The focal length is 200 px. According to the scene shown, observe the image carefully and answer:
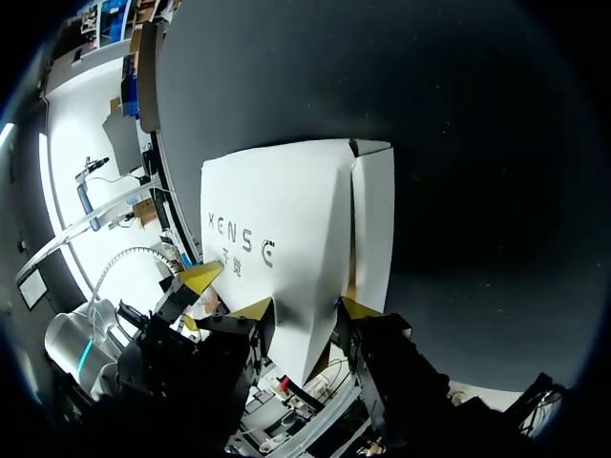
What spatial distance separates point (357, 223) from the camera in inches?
3.54

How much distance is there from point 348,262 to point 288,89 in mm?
133

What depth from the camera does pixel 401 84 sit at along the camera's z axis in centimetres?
7.9

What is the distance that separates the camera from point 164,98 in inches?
14.79

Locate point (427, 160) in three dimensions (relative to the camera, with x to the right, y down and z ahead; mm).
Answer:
(64, -37, 90)

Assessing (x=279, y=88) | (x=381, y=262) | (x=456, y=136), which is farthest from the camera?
(x=279, y=88)

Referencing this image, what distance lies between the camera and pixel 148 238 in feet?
7.941

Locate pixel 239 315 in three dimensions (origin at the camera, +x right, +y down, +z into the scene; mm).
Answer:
(-33, 41, 86)

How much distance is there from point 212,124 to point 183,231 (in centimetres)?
119.0

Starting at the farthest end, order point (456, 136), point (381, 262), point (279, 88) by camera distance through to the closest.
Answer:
point (279, 88), point (381, 262), point (456, 136)

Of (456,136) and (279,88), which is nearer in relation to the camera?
(456,136)

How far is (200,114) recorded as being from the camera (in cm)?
24.6

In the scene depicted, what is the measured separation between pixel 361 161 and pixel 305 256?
51 mm

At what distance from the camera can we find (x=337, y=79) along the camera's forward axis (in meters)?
0.101

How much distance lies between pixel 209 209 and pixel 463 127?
0.701 ft

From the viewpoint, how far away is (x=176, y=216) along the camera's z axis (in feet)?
3.675

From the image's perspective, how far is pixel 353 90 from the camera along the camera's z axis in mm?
98

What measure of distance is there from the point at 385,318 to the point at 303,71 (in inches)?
6.36

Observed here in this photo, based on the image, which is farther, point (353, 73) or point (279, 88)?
point (279, 88)

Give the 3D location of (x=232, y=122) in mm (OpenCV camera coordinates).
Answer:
(-86, -121, 194)

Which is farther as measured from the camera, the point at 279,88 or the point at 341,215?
the point at 279,88

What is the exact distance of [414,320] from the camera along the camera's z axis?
0.442ft
